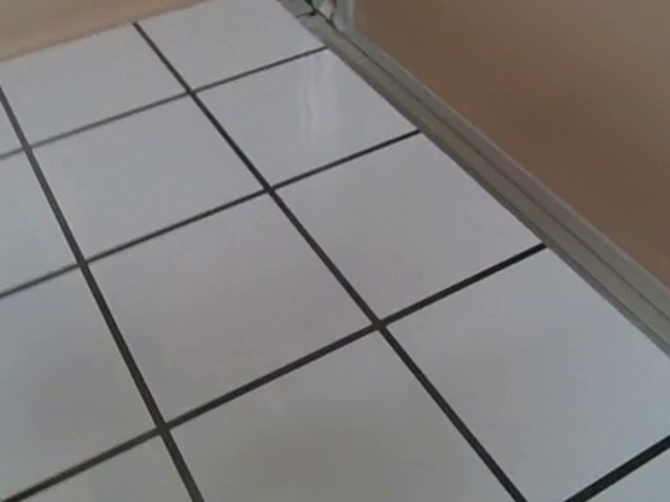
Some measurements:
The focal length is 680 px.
- the spot at pixel (491, 397) depth estimate: 27.0 centimeters.
- the spot at pixel (113, 495) depth estimate: 23.6 centimeters.
- the spot at pixel (68, 423) or the spot at pixel (346, 185) farther away: The spot at pixel (346, 185).
